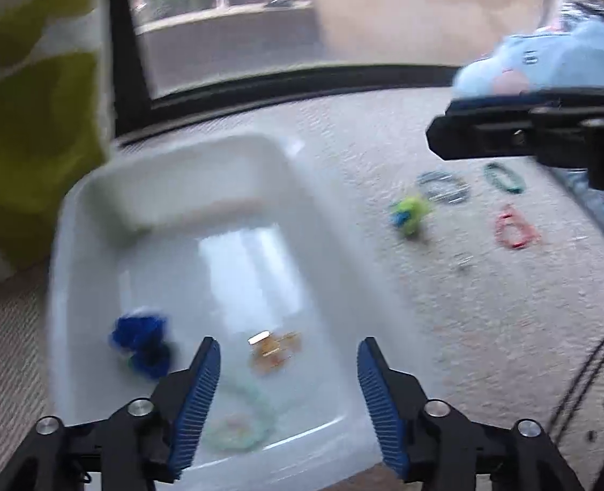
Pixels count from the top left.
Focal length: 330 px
Between the point at (388, 202) and the point at (388, 12), the more distant from the lens is the point at (388, 12).
The straight-line distance between the white tray at (331, 246) and the point at (388, 12) is 55.3 cm.
Out of the point at (232, 248) and the white tray at (331, 246), closest to the camera is the white tray at (331, 246).
The point at (28, 160) appears at a camera distance of 21.7 cm.
